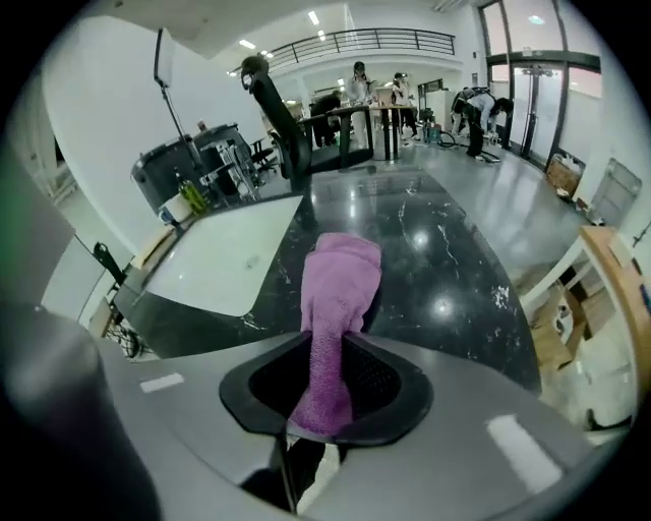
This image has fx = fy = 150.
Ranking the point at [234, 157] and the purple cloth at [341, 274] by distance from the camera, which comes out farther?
the point at [234, 157]
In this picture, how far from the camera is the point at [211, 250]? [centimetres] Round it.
28cm
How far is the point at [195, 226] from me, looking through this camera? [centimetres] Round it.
41cm
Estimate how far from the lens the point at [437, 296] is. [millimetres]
123mm
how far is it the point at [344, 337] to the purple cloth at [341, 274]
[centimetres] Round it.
5cm
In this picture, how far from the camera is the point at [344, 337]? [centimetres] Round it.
9cm
